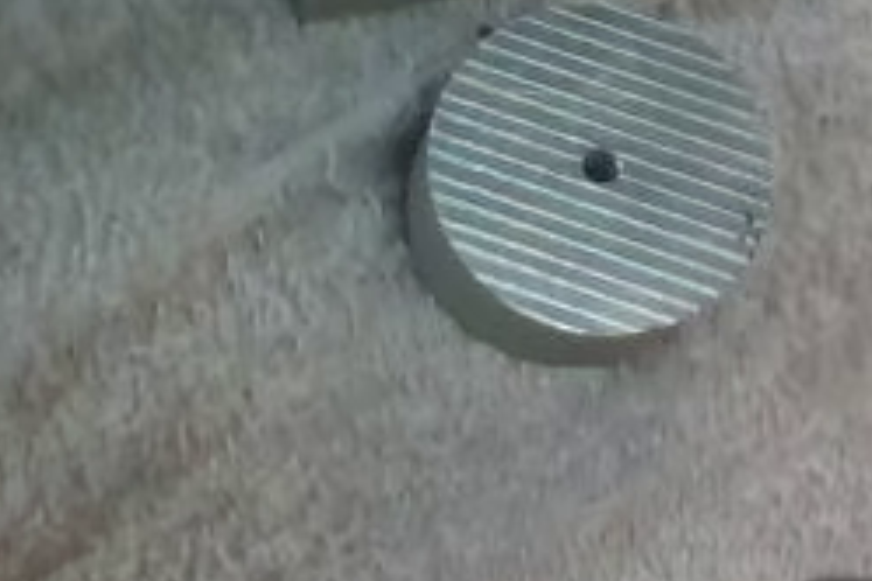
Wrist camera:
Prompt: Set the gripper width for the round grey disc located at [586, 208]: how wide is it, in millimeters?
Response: That'd be about 48 mm.

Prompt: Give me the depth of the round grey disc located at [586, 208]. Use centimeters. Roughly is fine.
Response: About 30 cm from the camera.

